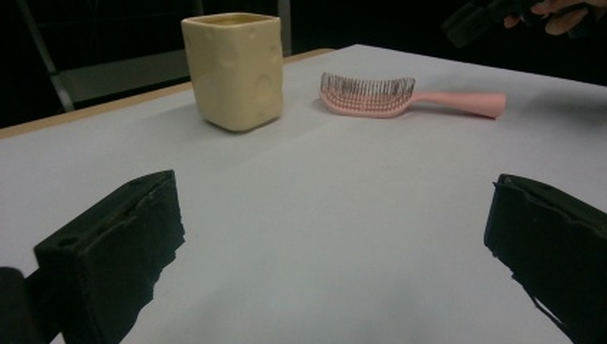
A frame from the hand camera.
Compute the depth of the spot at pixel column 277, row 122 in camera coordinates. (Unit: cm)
37.5

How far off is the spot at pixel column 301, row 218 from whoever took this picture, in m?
0.231

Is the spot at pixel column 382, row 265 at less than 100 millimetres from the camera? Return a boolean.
False

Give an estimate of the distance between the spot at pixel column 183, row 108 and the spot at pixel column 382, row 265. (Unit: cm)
33.9

